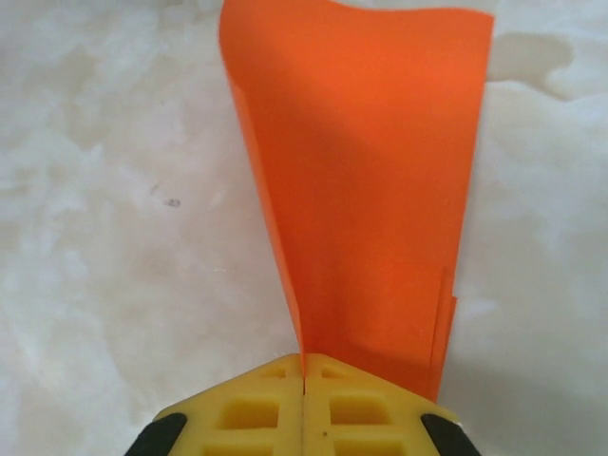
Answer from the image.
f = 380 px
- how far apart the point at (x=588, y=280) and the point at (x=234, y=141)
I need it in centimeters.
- 11.8 cm.
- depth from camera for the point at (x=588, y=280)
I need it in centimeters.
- 10.0 cm.
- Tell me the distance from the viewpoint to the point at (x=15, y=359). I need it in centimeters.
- 11.5 cm.
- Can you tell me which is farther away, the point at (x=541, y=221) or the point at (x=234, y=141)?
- The point at (x=234, y=141).
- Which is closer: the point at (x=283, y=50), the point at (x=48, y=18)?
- The point at (x=283, y=50).
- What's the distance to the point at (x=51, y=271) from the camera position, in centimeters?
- 12.5 cm.
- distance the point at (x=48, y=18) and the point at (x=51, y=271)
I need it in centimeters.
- 13.9 cm.
